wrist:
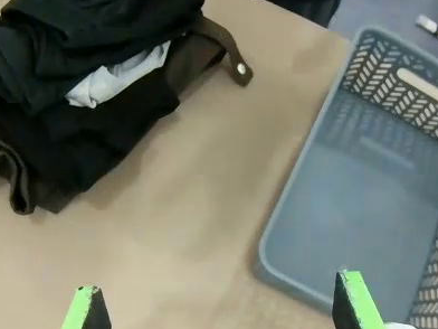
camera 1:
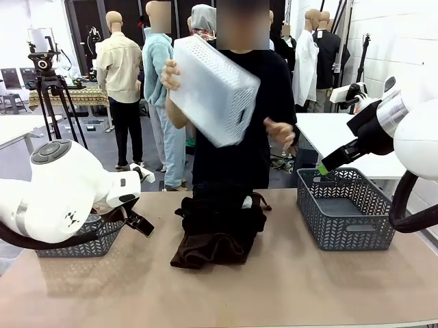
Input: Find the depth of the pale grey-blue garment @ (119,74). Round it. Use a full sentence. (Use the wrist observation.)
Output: The camera sees the pale grey-blue garment @ (119,74) at a depth of 38 cm.
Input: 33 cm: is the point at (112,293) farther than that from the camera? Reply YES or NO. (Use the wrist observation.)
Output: YES
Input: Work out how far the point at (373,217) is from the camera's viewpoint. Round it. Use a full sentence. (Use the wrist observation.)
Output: From the lens, the point at (373,217) is about 47 cm away.
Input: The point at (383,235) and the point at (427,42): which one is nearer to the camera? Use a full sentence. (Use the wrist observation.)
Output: From the camera's viewpoint, the closer of the point at (383,235) and the point at (427,42) is the point at (383,235).
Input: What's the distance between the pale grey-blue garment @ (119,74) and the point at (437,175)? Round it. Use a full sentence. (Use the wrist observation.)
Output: The distance separating the pale grey-blue garment @ (119,74) and the point at (437,175) is roughly 42 cm.
